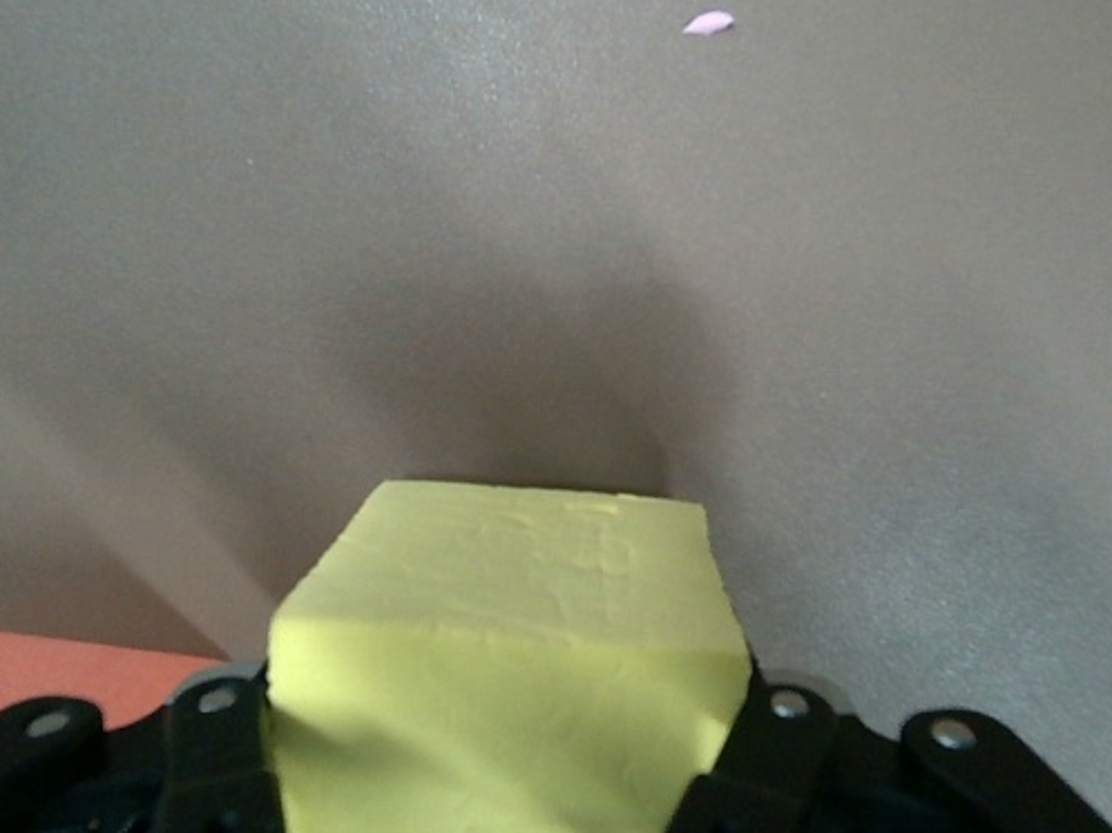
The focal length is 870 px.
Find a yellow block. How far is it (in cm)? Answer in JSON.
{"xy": [512, 666], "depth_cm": 10.7}
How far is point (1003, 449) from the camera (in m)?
0.173
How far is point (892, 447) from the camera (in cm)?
17.4
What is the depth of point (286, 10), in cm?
16.6
